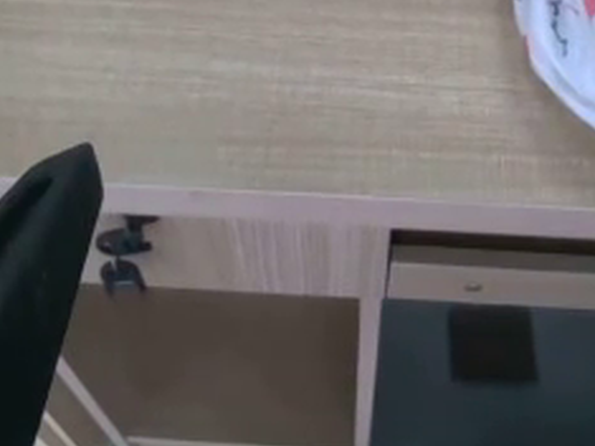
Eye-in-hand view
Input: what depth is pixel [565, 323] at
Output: about 1105 mm
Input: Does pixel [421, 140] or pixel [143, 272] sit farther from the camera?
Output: pixel [143, 272]
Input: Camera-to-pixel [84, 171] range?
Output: about 129 mm
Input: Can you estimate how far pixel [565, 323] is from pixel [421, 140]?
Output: about 762 mm
